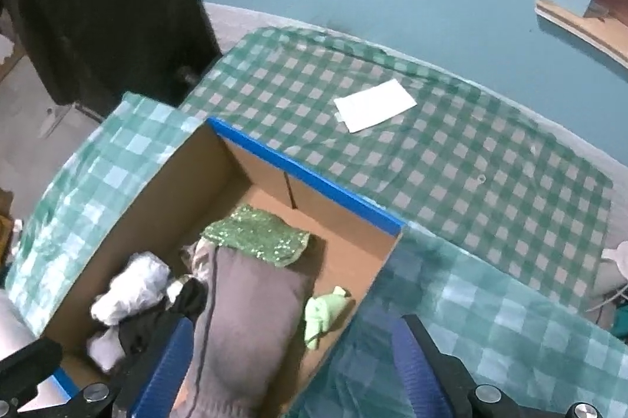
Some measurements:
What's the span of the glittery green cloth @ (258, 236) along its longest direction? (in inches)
about 3.9 in
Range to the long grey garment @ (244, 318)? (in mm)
about 328 mm
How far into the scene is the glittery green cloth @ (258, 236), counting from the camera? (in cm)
about 37.0 cm
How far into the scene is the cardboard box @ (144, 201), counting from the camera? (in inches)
about 13.2 in
